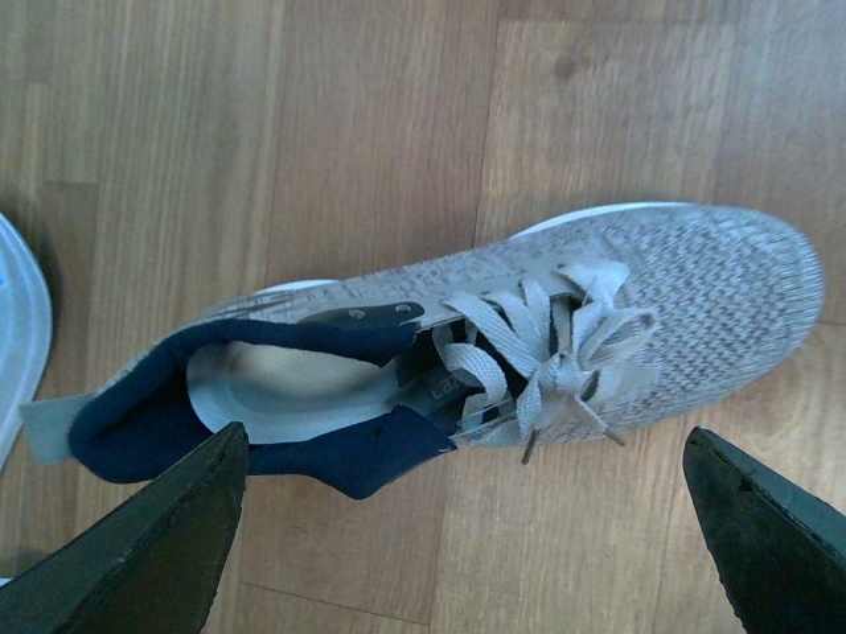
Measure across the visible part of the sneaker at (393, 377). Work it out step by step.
Real size ≈ 25.7 cm
Endpoints: (75, 457), (819, 271)
Size in the image = √((819 − 75)² + (457 − 271)²) = 767 px
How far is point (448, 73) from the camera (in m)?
0.255
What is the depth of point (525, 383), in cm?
16.0
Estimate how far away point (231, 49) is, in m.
0.271
